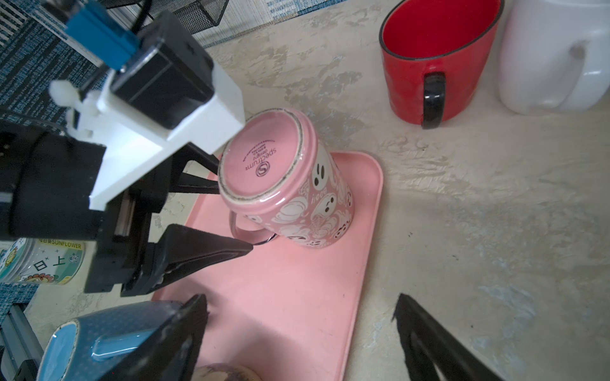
Tap the white mug at pixel (556, 41) on its left side, camera view. Does the white mug at pixel (556, 41) end up farther or closer, relative to the pink glazed ceramic mug at pixel (282, 185)?
(a) closer
(b) farther
b
Which side edge of the image is the white mug at pixel (556, 41) not nearer to than the pink glazed ceramic mug at pixel (282, 185), right or left?
(a) right
(b) left
b
A caption banner slides in from one edge of the photo. From which edge, top or bottom, must it come to cover the white mug at pixel (556, 41) before the pink glazed ceramic mug at pixel (282, 185)?
(a) bottom
(b) top
b
A caption banner slides in from one edge of the photo. From which edge, bottom or top, must it come to cover the white mug at pixel (556, 41) before the pink glazed ceramic mug at pixel (282, 185)?
(a) bottom
(b) top
b
